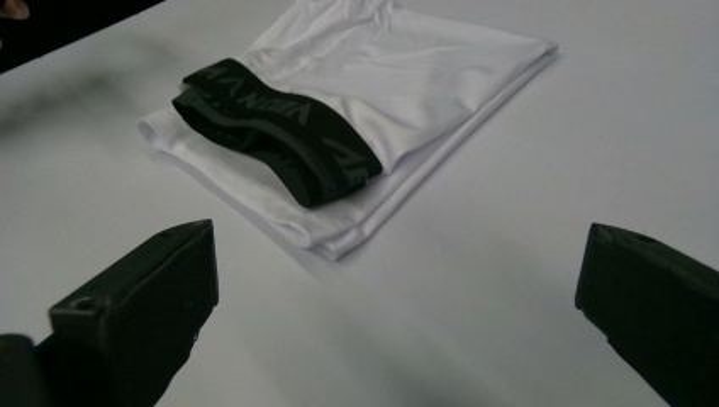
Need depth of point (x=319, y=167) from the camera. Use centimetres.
18
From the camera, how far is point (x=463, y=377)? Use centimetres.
14
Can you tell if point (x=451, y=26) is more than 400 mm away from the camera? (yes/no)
no
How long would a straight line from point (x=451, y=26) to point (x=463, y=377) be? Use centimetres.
27
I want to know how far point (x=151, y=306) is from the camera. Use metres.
0.06
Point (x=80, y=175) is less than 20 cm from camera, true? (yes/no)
no
